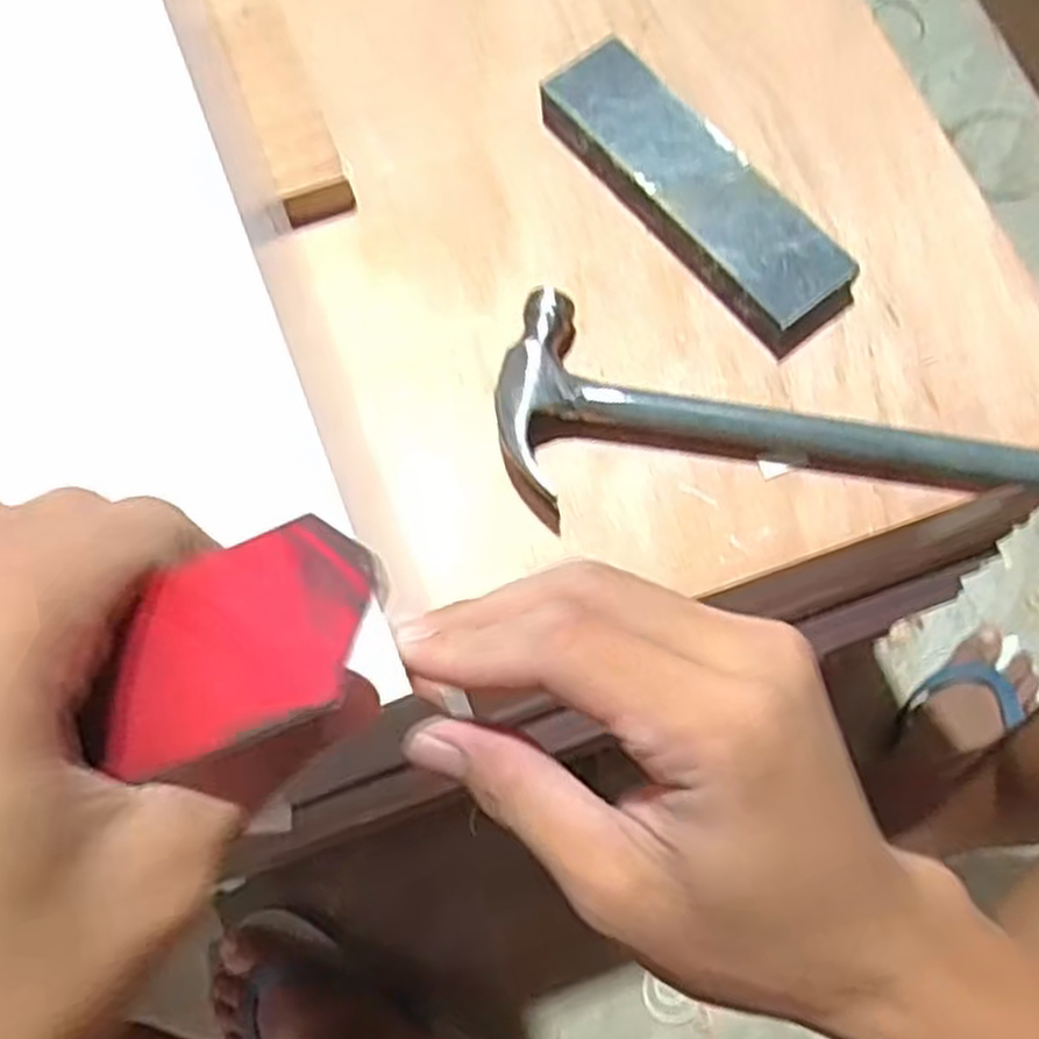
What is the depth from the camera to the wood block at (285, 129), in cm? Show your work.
Edge pixels: (243, 4), (324, 220)
True span parallel to the image plane ≈ 12.2 cm
Span in pixels = √((324 - 243)² + (220 - 4)²) = 231 px
Focal length ≈ 930 px
Distance from the camera = focal length × true span / span in pixels = 930 × 12.2 / 231 = 49.1 cm
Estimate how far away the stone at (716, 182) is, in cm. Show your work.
Edge pixels: (570, 62), (828, 321)
True span parallel to the image plane ≈ 18.4 cm
Span in pixels = √((828 - 570)² + (321 - 62)²) = 366 px
Distance from the camera = focal length × true span / span in pixels = 930 × 18.4 / 366 = 46.8 cm
